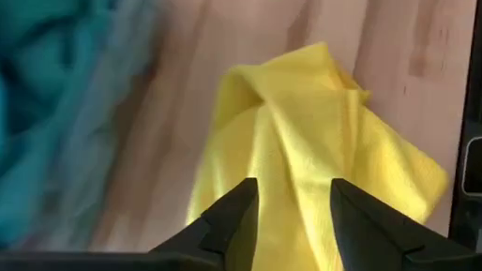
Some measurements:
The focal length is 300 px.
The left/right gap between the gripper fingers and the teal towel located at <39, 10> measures 11.8 cm left.
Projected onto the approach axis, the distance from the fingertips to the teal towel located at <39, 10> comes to 5.6 cm.
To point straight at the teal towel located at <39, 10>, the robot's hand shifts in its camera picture up.
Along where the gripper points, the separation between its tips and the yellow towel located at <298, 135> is 8.1 cm.
